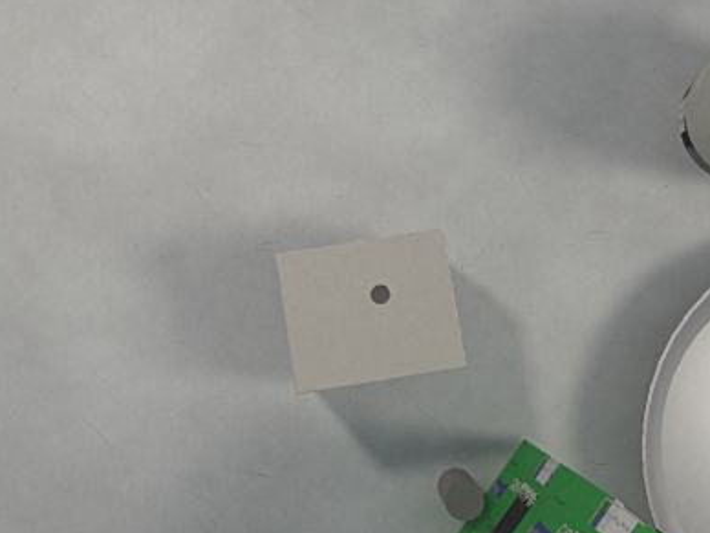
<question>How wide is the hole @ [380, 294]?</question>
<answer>roughly 0.008 metres</answer>
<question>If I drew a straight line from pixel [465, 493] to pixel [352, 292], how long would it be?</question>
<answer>roughly 0.098 metres</answer>
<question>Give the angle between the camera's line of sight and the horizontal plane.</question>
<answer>roughly 84°</answer>
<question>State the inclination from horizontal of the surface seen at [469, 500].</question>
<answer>roughly 0°</answer>
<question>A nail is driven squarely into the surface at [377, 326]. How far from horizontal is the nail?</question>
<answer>roughly 90°</answer>
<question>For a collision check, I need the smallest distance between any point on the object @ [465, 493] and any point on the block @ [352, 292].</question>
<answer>roughly 0.048 metres</answer>
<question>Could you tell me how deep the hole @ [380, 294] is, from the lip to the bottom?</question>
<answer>roughly 0.007 metres</answer>
